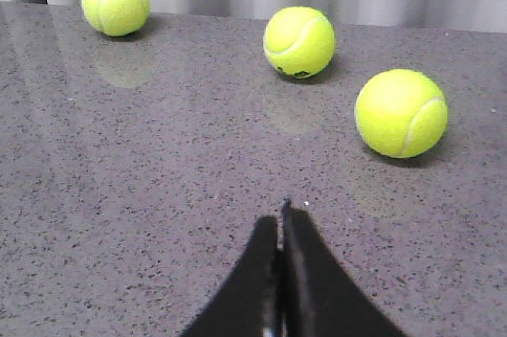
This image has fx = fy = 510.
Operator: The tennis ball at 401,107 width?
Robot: That'd be about 64mm.
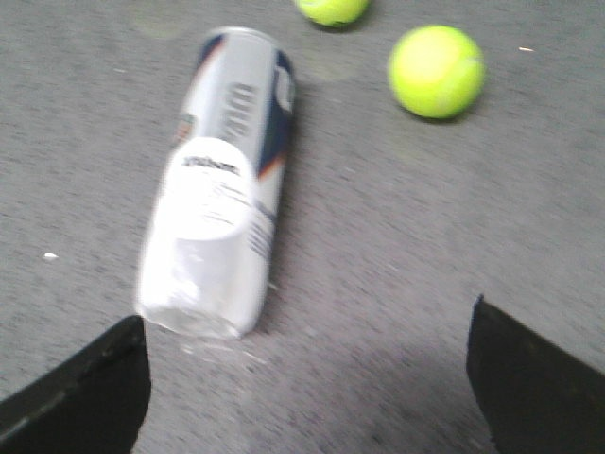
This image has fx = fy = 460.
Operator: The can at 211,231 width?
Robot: That'd be about 75mm.
